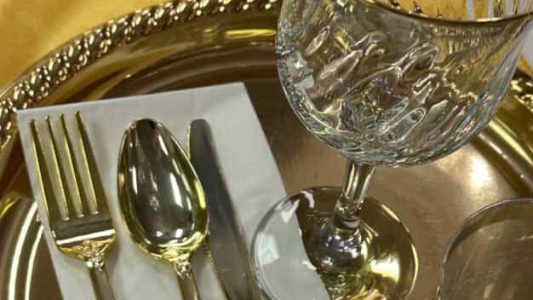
Measured from the camera, the wine glass foot is 57.8 centimetres away.
From where the picture was taken, the silver spoon is about 54.5 centimetres away.
The distance between the lens and the ornate silver fork is 54.2 centimetres.
Checking the spot at pixel (358, 83) against the spot at pixel (287, 205), the one with less depth is the spot at pixel (358, 83).
